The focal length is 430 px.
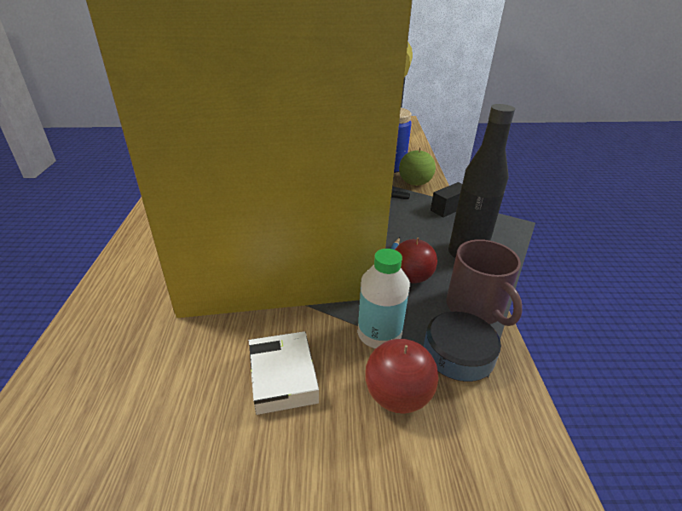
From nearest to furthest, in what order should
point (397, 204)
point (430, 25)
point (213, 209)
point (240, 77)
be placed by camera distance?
point (240, 77)
point (213, 209)
point (397, 204)
point (430, 25)

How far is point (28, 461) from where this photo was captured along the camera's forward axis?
0.405 metres

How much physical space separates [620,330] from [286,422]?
186.8cm

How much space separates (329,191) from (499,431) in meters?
0.312

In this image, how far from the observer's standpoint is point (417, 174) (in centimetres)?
83.7

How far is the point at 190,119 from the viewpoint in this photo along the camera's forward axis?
16.31 inches

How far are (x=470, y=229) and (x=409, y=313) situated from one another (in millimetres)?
165

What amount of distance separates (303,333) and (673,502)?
1.425m

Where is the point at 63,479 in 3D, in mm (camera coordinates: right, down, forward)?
(-253, 204, 393)

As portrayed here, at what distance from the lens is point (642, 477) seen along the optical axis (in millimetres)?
1329

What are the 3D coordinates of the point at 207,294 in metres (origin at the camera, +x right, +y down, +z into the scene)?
(-0.168, 0.049, 0.544)

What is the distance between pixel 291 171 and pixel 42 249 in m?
2.253

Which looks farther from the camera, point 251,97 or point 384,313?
point 384,313

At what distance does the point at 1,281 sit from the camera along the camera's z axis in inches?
77.95

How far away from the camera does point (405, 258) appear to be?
0.594m

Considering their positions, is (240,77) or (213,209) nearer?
(240,77)

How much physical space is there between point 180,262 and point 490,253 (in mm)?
399

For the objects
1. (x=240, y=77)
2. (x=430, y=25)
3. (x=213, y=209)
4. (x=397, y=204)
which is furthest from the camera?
(x=430, y=25)

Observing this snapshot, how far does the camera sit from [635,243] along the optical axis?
237.5cm

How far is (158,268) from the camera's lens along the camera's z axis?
0.641 meters

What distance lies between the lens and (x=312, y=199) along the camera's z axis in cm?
48.9

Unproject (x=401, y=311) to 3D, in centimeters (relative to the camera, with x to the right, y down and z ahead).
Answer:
(6.9, 6.4, 49.7)

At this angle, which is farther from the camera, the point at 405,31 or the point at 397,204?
the point at 397,204
